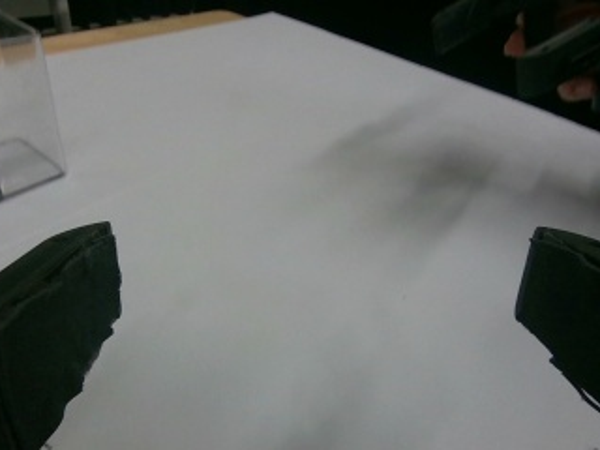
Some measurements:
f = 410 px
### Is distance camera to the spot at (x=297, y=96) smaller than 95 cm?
Yes.

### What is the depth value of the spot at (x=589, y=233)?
32 cm.

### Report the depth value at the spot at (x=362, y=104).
43 cm.

